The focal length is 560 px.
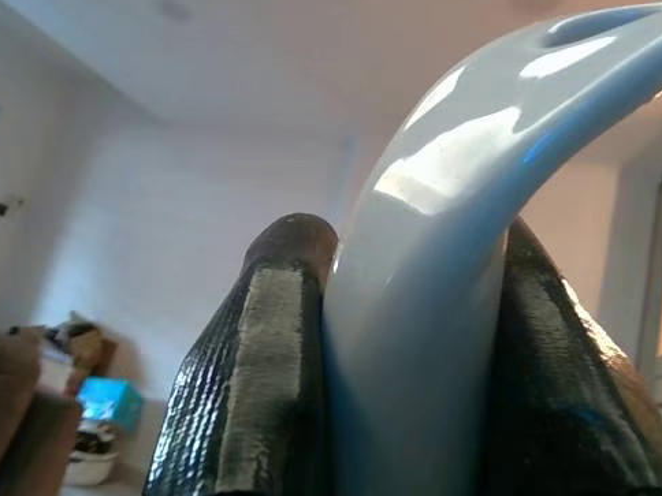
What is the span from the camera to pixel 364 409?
0.06 meters

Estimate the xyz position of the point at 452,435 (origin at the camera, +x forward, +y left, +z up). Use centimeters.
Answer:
(6.2, -1.3, -2.1)

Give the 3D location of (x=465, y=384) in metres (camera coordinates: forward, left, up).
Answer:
(0.061, -0.015, -0.015)

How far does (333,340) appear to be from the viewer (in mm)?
63

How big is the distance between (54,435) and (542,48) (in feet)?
3.39

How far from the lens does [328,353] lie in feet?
0.21

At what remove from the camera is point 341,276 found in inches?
2.50

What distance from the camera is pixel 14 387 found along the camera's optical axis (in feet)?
2.79

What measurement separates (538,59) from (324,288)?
0.04m

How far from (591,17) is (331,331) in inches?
1.95

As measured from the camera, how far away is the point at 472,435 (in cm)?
6.3

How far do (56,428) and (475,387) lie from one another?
3.354 feet

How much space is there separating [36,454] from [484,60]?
3.358ft

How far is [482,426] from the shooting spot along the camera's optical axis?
0.209ft

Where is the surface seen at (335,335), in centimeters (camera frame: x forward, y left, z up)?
(6.2, 0.0, -1.0)

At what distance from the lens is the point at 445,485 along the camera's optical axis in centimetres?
6.4

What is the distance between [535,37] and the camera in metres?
0.07
